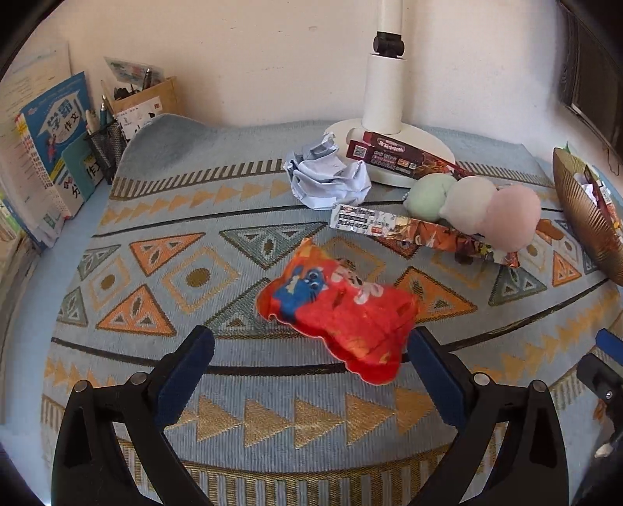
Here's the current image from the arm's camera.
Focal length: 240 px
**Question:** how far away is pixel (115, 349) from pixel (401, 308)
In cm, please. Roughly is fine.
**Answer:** The distance is about 19 centimeters.

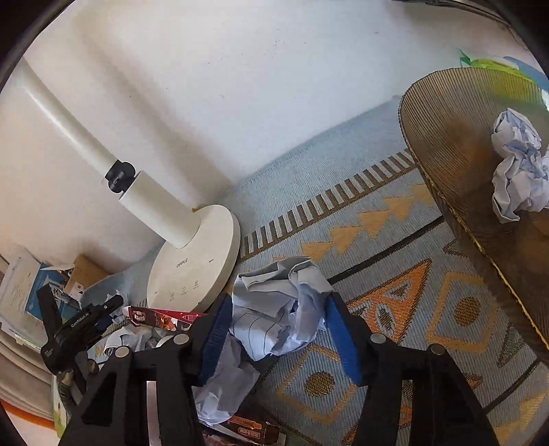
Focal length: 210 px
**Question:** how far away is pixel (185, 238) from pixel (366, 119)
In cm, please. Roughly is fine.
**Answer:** The distance is about 27 centimeters.

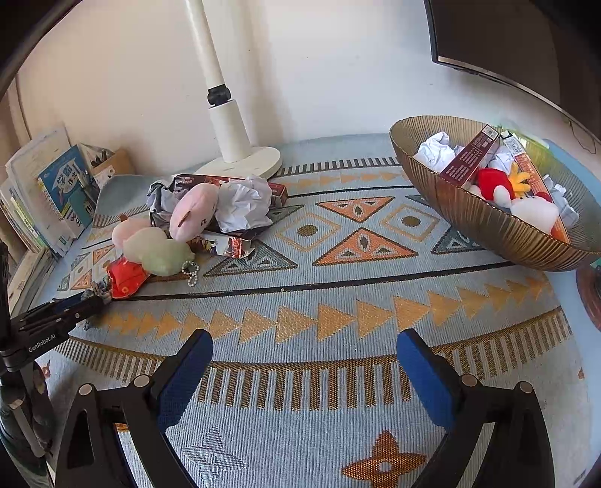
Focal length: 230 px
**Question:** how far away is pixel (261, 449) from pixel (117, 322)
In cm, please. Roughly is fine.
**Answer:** The distance is about 19 centimeters.

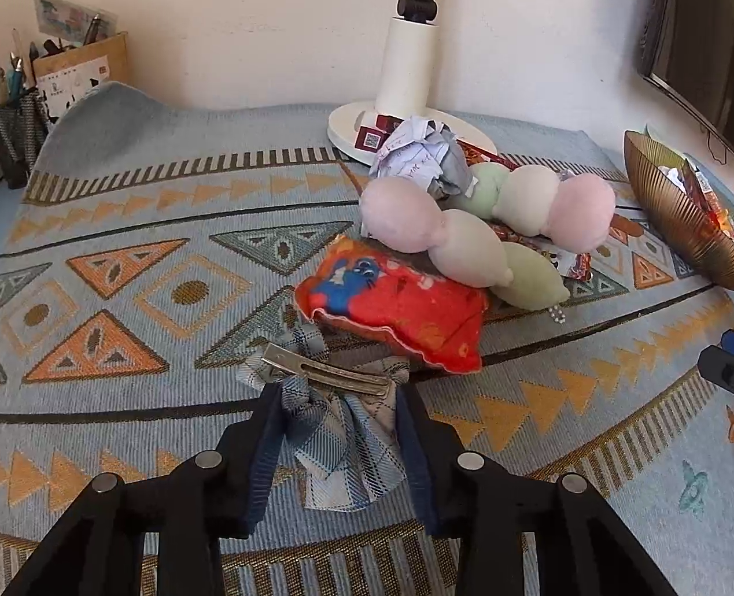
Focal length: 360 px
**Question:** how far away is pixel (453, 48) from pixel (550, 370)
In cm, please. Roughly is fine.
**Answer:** The distance is about 37 centimeters.

